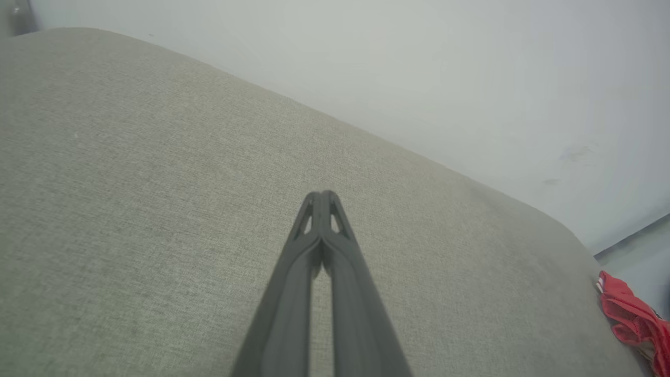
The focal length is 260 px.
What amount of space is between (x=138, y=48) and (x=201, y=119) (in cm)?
20.4

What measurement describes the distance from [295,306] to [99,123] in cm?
28.9

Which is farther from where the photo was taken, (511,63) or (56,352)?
(511,63)

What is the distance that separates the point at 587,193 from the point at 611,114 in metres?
0.289

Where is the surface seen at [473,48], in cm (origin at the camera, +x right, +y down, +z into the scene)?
(29.8, -30.2, 53.7)

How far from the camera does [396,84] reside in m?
0.595

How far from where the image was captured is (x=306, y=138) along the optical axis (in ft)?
1.175

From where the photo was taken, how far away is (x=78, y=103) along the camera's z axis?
240mm

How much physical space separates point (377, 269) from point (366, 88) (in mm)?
476

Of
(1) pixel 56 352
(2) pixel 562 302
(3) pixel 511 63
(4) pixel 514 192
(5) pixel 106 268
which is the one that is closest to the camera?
(1) pixel 56 352

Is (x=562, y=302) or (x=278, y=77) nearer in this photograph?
(x=562, y=302)

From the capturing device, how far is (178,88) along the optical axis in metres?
0.323

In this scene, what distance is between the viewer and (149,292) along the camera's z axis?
0.165 metres

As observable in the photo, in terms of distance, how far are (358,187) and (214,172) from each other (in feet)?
0.541

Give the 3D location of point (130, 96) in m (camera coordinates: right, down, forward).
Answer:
(-0.229, -0.103, 0.276)

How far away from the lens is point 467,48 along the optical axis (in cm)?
53.9

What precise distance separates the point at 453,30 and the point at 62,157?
2.110ft

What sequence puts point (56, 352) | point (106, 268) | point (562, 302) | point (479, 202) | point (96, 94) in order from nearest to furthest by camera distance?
point (56, 352) → point (106, 268) → point (96, 94) → point (562, 302) → point (479, 202)

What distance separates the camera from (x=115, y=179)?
0.203 meters

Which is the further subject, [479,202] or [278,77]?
[278,77]

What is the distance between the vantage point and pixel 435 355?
22.1 cm

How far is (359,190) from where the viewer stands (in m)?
0.322

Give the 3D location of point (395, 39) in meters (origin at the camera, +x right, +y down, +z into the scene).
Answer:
(0.128, -0.316, 0.532)
